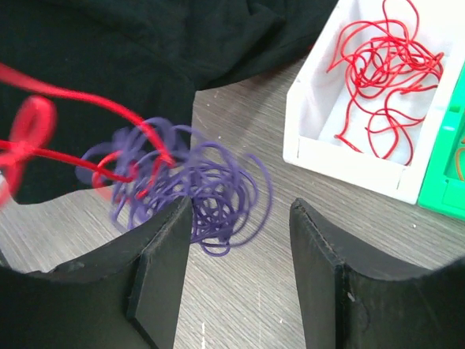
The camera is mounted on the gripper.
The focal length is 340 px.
how far in front of the tool tip is the black garment seen at column 136, row 36, along the approach
[centimetres] Answer in JSON. Answer: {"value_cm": 15.9}
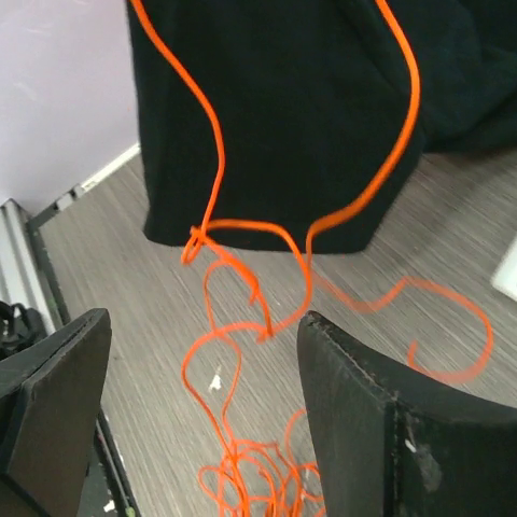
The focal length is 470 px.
how far in front of the tool tip is the black garment seen at column 296, row 65, along the approach
[centimetres] Answer in JSON. Answer: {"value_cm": 12.9}
